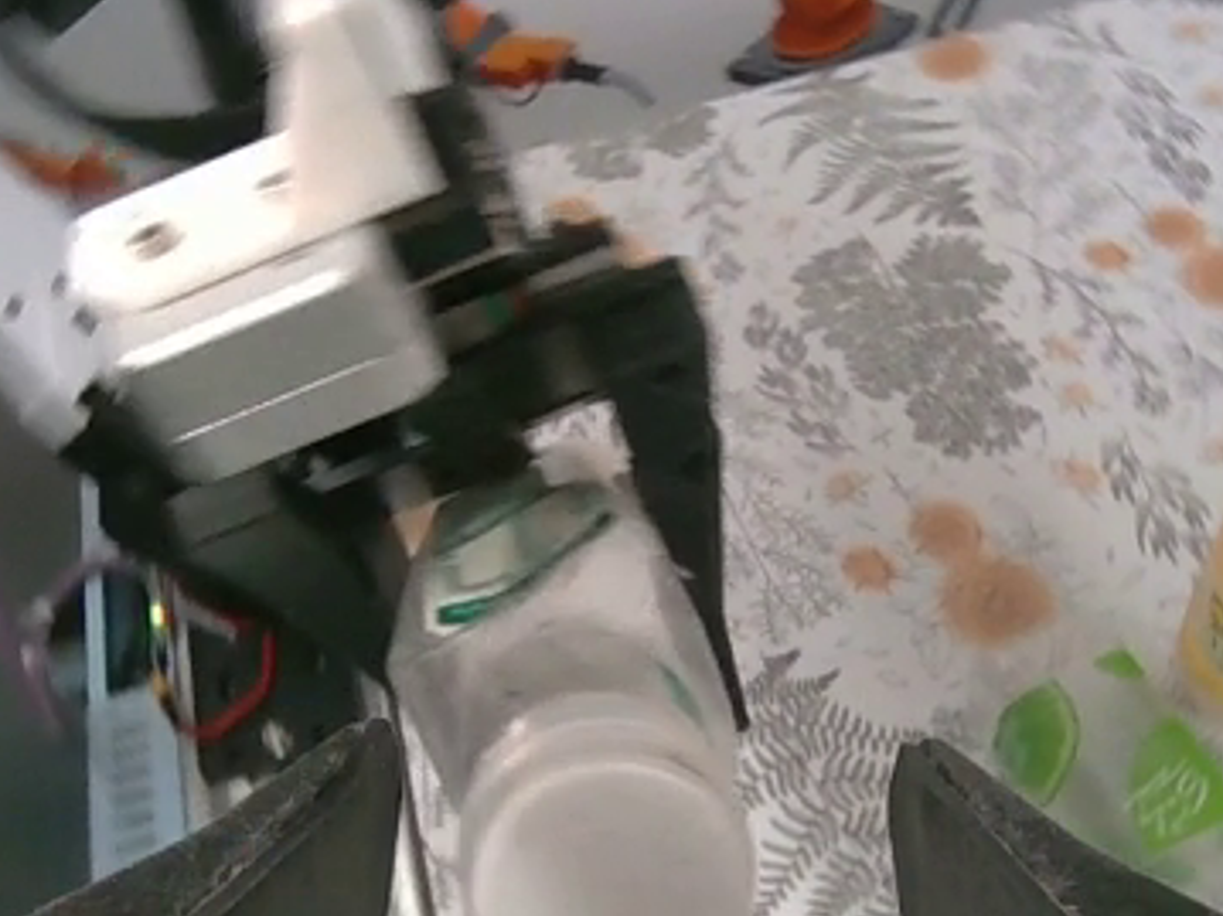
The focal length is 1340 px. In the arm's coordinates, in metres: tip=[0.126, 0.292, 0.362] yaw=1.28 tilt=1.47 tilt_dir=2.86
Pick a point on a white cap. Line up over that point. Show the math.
White cap: at (608, 866)
Spot straight below the gripper: (673, 878)
Error right in the picture ≈ -0.008 m
Error up in the picture ≈ 0.002 m
Picture right, in the arm's axes = (cos(yaw), sin(yaw)) = (cos(1.28), sin(1.28)) = (0.287, 0.958)
Picture up, in the arm's axes = (-sin(yaw), cos(yaw)) = (-0.958, 0.287)
Move = error right * picture right + error up * picture up = -0.008 * (0.287, 0.958) + 0.002 * (-0.958, 0.287) = (-0.004, -0.007) m
Target = tip + move = (0.126, 0.292) + (-0.004, -0.007) = (0.122, 0.285) m
Length of the move = sqrt((-0.004)^2 + (-0.007)^2) = 0.008 m
Lined up already (within 0.02 m)? 0.008 < 0.02, so yes
